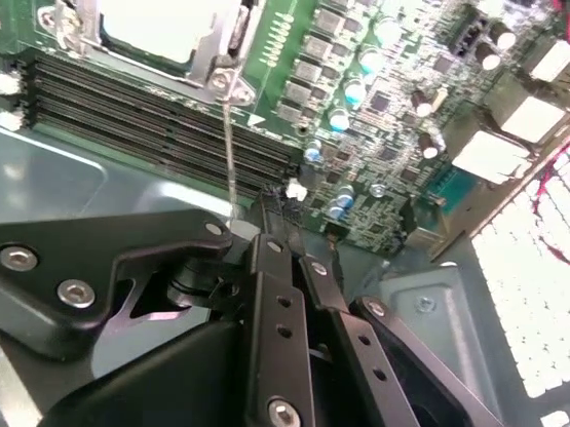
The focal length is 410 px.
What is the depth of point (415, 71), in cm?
17.1
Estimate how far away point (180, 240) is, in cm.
10.0
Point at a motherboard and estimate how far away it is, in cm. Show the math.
Location: (377, 108)
Edges: (4, 127), (560, 127)
Size in pixels = 560 - 4 = 556 px
True size ~ 24.3 cm
Depth = focal length * true size / size in pixels = 410 * 24.3 / 556 = 17.9 cm
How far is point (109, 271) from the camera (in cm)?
8.0
